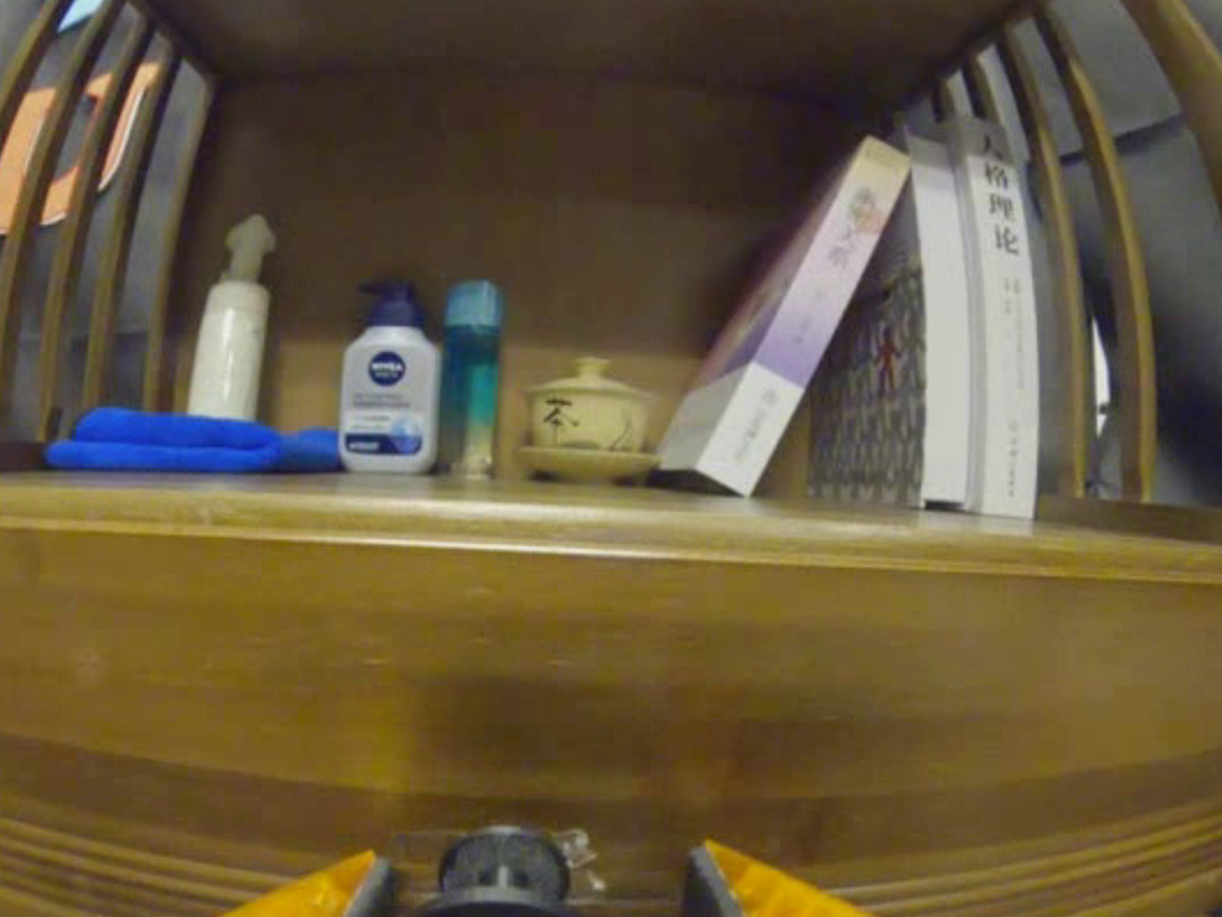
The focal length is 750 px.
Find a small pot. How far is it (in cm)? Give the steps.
Pixel: (586, 408)
Edges: (528, 400), (650, 407)
Size in the image = √((650 - 528)² + (407 - 400)²) = 122 px
True size ≈ 7.1 cm
Distance = focal length × true size / size in the image = 750 × 7.1 / 122 = 43.6 cm
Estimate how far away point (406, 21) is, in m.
0.376
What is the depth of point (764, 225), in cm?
47.7
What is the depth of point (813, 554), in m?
0.144
